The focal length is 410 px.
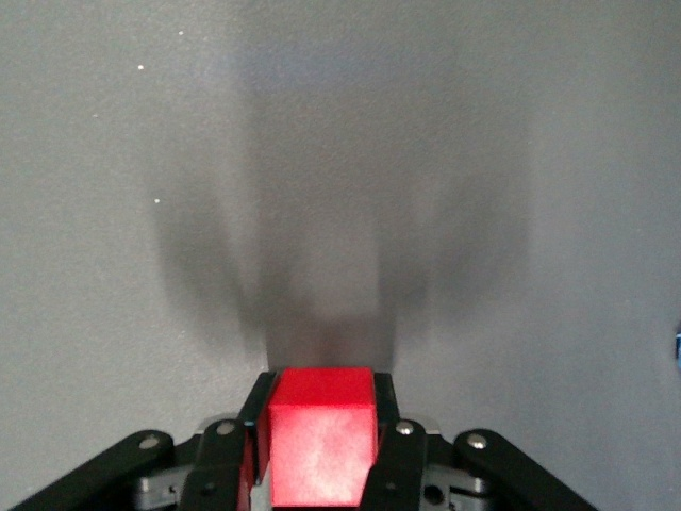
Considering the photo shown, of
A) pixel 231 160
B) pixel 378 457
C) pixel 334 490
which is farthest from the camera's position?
pixel 231 160

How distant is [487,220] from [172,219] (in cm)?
12.1

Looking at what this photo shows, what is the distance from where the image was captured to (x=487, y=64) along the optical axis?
15.3cm

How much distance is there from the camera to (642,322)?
17.8 centimetres

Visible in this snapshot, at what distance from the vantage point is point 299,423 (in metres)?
0.129

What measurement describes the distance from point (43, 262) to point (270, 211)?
8.5cm

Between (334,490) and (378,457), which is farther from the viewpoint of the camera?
(334,490)

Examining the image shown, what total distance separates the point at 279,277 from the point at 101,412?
8.9 centimetres

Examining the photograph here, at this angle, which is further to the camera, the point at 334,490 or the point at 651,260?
the point at 651,260

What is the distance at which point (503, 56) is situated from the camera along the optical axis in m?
0.153

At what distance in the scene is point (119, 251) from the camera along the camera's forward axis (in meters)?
0.152

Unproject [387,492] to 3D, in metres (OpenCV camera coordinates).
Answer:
(0.009, 0.048, 0.084)

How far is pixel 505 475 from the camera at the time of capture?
0.094m

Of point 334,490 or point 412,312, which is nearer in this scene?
point 334,490

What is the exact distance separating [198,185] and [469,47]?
0.112 meters

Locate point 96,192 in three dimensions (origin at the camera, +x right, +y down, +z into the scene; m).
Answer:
(-0.089, -0.023, 0.147)

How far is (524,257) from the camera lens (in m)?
0.168

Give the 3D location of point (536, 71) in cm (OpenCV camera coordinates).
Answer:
(7.4, -7.1, 15.5)

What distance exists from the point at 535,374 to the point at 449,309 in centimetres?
5.1

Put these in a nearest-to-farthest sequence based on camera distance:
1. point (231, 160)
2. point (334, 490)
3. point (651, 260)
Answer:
point (334, 490), point (231, 160), point (651, 260)

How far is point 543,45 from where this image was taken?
15.4 centimetres

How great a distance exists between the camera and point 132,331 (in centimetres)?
15.7

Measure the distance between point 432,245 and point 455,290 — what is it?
0.021 m
